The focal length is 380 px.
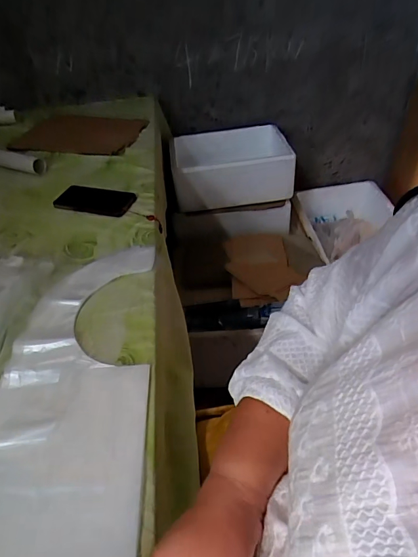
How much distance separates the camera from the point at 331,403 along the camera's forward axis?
258 mm

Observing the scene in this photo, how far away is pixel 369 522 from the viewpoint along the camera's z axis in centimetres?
20.6

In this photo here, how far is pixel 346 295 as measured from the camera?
12.64 inches

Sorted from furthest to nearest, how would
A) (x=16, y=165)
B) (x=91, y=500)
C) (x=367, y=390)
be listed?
(x=16, y=165), (x=91, y=500), (x=367, y=390)

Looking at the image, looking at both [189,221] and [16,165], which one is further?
[189,221]

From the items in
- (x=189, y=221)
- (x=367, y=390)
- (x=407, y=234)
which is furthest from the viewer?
(x=189, y=221)

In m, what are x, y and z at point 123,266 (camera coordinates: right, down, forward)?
(-0.148, -0.021, 0.658)

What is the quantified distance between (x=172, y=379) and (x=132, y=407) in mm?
178

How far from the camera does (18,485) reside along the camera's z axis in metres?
0.41

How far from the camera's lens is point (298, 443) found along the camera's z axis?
0.27 m

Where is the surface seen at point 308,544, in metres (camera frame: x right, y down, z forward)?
(0.059, 0.159, 0.225)

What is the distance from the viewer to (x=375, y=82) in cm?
137.7

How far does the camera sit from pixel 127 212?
77.9 centimetres

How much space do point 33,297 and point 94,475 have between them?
0.30m

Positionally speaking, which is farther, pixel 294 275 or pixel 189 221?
pixel 189 221

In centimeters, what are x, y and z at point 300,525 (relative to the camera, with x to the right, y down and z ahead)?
(5.7, 15.5, 23.7)

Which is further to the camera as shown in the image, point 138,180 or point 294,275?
point 294,275

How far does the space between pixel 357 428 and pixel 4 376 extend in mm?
451

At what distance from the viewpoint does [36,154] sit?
3.118ft

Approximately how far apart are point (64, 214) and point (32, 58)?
55.2 centimetres

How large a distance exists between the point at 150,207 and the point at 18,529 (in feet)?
1.93

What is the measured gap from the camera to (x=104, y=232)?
2.440 feet

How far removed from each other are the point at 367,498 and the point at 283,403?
0.14m
